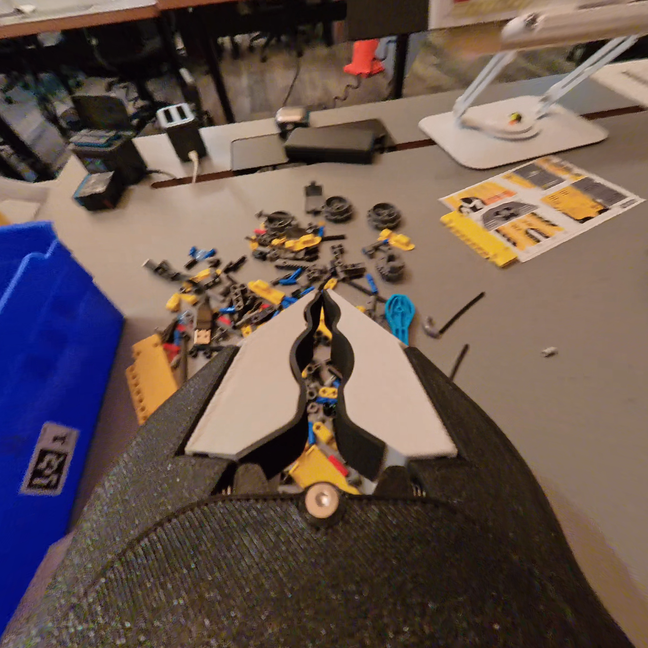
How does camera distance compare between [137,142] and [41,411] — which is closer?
[41,411]

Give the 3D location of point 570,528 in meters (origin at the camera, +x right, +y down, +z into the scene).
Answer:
(0.150, 0.124, 0.169)

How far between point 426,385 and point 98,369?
0.263 m

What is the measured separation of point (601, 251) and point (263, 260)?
35.2 centimetres

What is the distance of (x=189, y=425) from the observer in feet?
0.231

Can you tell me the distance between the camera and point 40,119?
247.7cm

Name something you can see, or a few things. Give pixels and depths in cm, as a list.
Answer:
- blue bin (46, 350): 18.6 cm
- sticker sheet (542, 205): 32.9 cm

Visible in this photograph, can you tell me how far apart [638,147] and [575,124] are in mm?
86

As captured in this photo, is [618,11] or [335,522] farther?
[618,11]

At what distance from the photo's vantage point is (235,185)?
396mm

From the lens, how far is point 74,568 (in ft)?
0.155

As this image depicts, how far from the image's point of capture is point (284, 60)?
2921 millimetres

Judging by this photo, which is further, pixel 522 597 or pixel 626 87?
pixel 626 87

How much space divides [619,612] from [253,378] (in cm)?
23.5

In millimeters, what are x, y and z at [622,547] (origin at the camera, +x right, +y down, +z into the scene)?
(174, 130, 162)

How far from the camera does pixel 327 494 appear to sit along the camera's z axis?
0.053 metres

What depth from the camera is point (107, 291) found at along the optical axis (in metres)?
0.302

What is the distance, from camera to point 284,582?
0.043 metres
